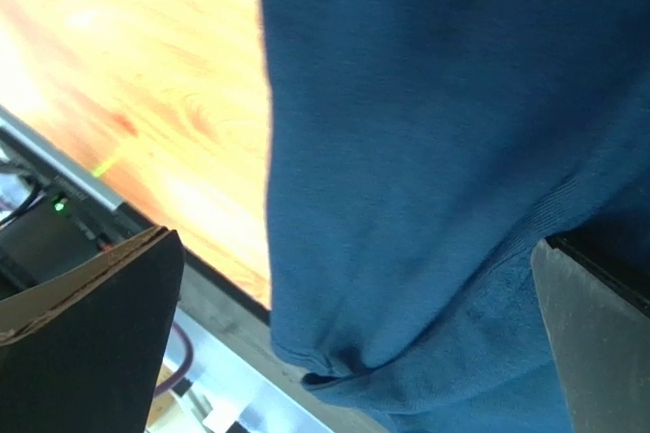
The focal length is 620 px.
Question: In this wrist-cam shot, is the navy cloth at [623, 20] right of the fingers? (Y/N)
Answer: Y

